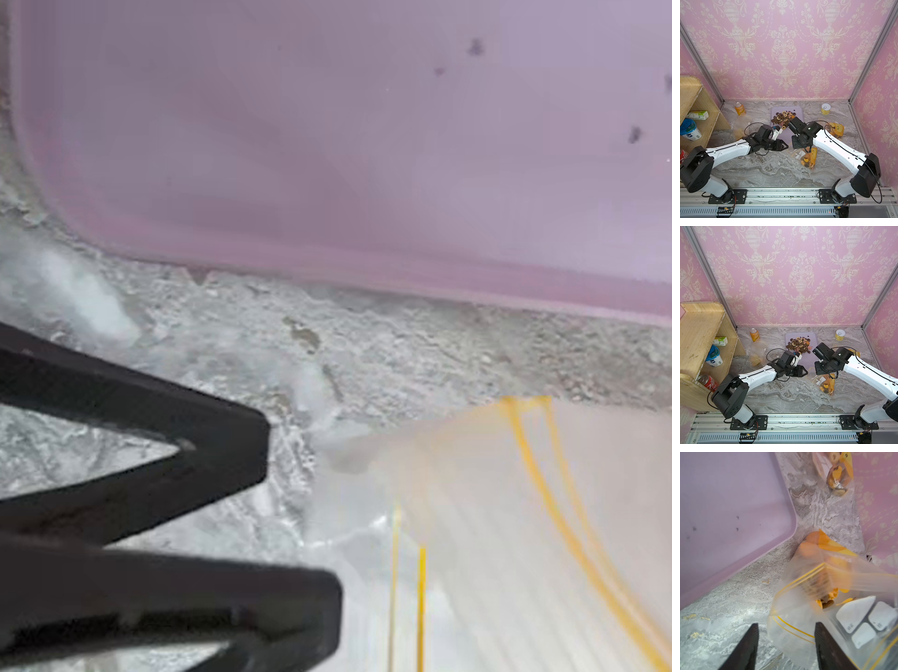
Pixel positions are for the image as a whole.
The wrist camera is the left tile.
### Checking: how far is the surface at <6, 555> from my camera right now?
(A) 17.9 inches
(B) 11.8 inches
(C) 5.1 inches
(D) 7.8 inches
C

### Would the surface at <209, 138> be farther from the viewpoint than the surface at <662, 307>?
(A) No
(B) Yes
B

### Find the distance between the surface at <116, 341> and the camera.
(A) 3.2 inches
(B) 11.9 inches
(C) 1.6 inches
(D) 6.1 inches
B

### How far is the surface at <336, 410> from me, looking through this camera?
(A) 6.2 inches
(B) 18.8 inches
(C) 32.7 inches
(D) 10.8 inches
D

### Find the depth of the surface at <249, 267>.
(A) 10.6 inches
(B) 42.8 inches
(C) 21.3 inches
A

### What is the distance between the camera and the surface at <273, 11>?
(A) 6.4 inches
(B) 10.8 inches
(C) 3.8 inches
B

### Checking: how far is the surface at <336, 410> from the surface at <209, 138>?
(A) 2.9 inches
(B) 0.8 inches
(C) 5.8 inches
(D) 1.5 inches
A

